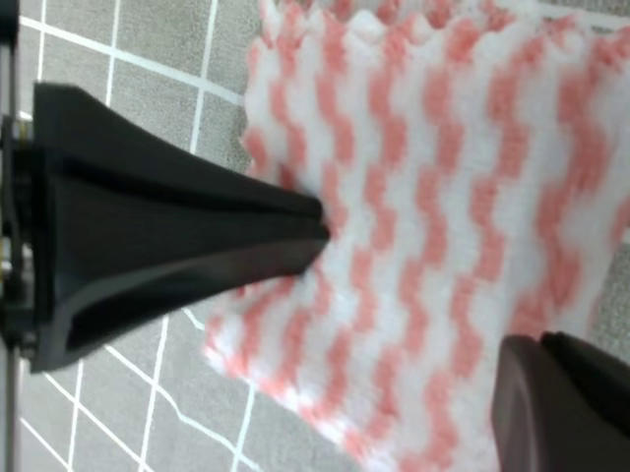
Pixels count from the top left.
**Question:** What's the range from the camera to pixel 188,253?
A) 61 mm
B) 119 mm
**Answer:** B) 119 mm

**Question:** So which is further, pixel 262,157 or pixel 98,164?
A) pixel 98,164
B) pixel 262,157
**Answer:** B) pixel 262,157

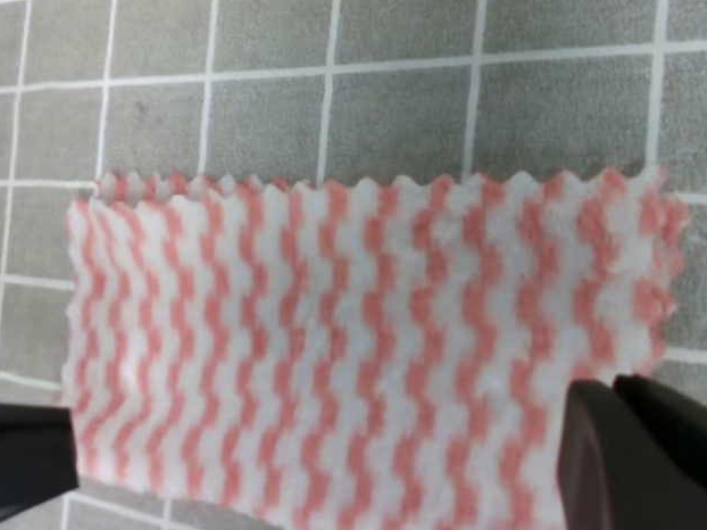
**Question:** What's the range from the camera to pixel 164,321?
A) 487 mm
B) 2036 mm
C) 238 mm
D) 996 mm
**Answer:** C) 238 mm

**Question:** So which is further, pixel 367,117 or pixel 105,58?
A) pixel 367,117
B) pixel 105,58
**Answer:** B) pixel 105,58

